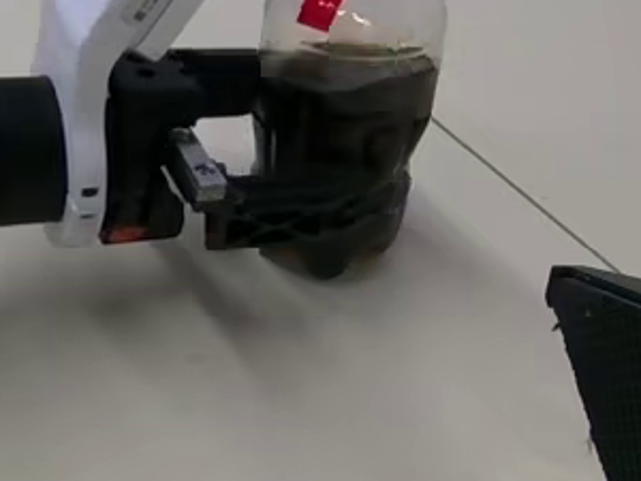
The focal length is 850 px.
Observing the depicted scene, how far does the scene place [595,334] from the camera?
0.326 ft

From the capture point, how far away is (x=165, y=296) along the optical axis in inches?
12.50

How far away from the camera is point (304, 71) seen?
10.76 inches

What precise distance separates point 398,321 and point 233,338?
6.2 cm

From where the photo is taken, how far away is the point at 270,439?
0.904ft

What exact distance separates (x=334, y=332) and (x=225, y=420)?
57 mm

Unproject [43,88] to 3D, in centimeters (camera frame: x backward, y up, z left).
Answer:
(-25.0, 4.7, 8.6)

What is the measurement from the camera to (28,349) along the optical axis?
0.288 m

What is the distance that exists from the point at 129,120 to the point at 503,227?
0.181 meters

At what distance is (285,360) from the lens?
0.301m

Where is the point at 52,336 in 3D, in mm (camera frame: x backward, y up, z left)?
(-294, -35, 97)

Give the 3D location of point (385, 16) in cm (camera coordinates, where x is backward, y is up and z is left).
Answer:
(-27.1, 7.2, -2.0)

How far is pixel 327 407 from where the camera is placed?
288 millimetres

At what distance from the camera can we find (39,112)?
0.806ft

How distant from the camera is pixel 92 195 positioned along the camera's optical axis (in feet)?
0.843

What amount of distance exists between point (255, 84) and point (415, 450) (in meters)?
0.133

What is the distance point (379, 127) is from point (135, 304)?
11.2 centimetres

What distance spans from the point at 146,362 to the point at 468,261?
138 millimetres
